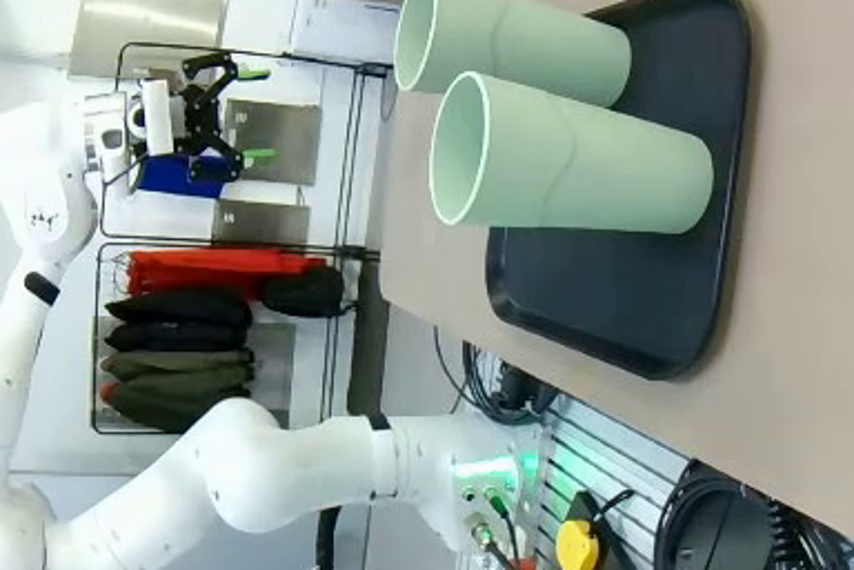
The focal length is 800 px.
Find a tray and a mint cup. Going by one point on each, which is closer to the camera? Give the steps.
Tray: pixel (630, 301), depth: about 56.7 cm
Mint cup: pixel (521, 156), depth: about 41.4 cm
Comparison: 41.4 < 56.7
Answer: mint cup
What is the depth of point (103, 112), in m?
0.76
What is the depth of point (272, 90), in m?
4.00
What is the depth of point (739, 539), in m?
0.65
